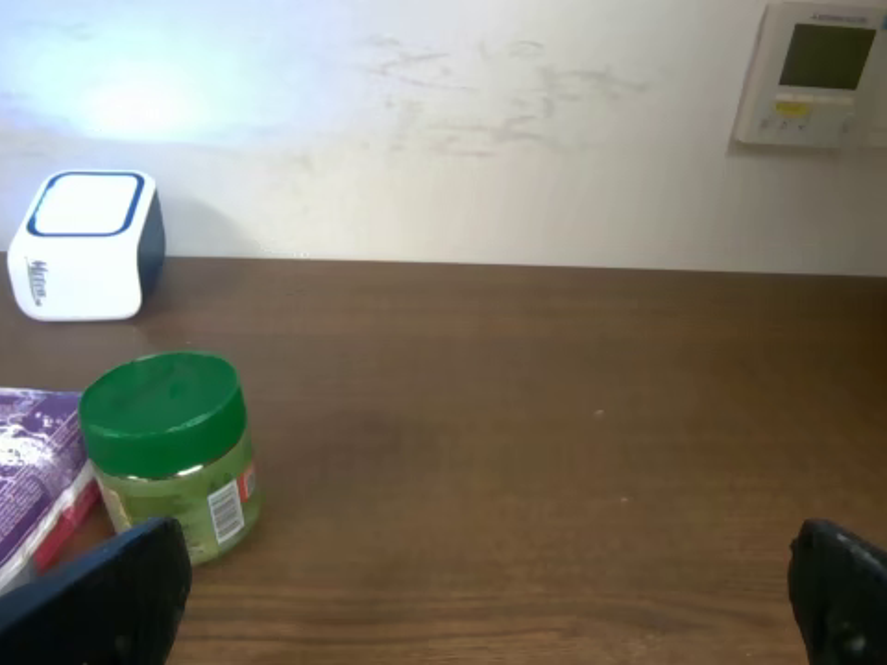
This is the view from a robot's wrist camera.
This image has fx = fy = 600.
1. how much to nudge the hand left or right for the green container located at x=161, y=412
[centimeters]
13.9 left
2. How far forward, along the gripper's axis, is the green container from the tips of the jaws? [centimeters]
14.5
